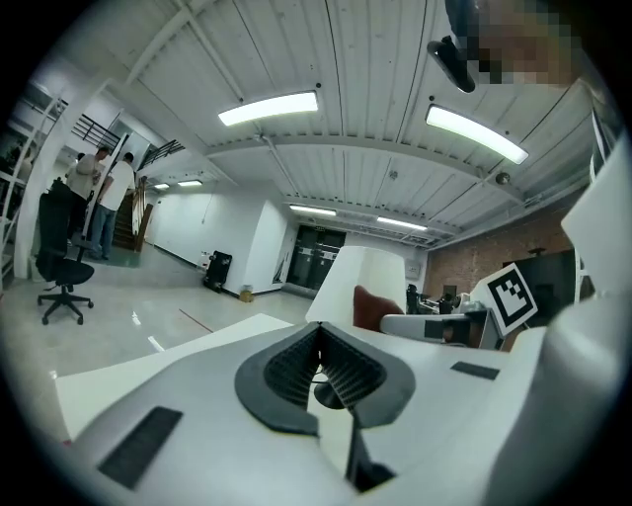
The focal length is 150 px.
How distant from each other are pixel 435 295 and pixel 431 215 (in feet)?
7.803

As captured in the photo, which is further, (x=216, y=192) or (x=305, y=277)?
(x=305, y=277)

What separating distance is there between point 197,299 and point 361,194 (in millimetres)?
3966

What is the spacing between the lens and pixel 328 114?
4.817 ft

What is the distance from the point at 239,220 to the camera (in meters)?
3.293

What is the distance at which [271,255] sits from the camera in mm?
4039

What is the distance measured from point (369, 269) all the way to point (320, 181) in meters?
3.204

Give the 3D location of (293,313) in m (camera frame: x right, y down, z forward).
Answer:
(-0.512, 1.398, 3.121)

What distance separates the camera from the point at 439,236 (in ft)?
12.128

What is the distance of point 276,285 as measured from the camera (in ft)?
15.215

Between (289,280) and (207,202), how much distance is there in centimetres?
347.9

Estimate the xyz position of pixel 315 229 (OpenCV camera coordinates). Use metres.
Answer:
(-0.050, -0.709, 5.033)

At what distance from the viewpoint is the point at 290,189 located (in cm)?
365.0

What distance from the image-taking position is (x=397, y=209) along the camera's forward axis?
333.7cm

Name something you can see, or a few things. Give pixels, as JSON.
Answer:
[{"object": "ribbed ceiling", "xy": [375, 59]}]

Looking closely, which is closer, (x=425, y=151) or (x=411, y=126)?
(x=411, y=126)

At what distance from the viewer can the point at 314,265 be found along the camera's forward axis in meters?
4.845

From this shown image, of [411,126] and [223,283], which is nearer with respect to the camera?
[411,126]
